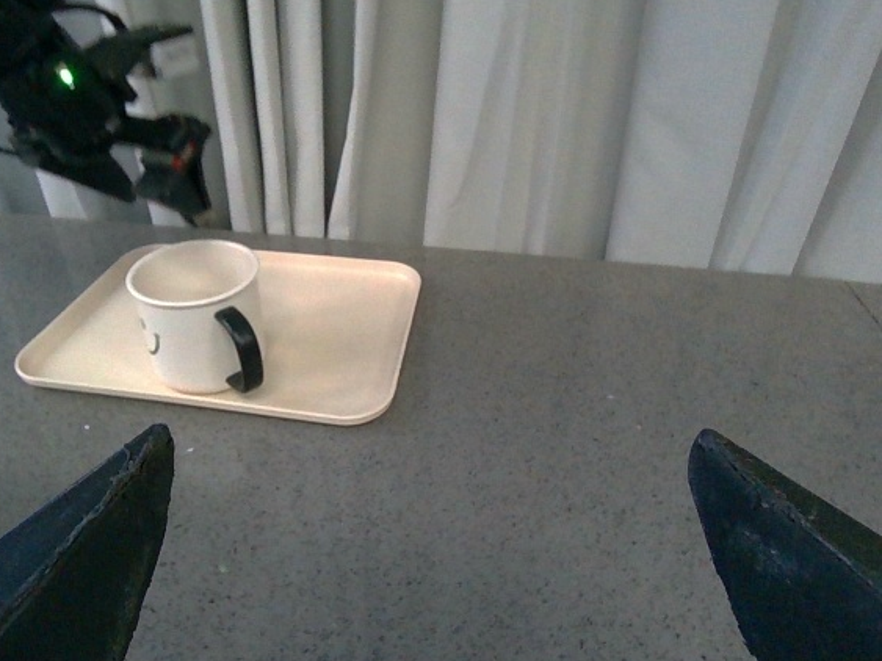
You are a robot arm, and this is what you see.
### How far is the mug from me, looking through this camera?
45.0 centimetres

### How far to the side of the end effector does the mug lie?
14.7 centimetres left

